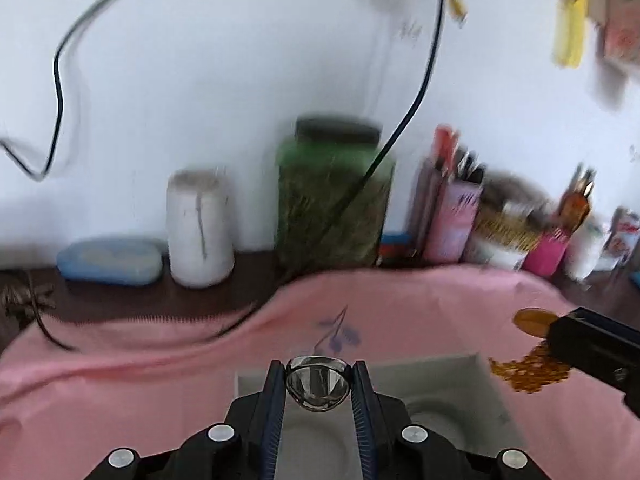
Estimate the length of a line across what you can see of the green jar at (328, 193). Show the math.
Real size: about 11.0 cm
Endpoints: (279, 192), (388, 195)
Size in pixels = sqrt((388 - 279)^2 + (195 - 192)^2) = 109 px
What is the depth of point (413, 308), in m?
0.340
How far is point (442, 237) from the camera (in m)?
0.390
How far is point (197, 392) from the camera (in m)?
0.239
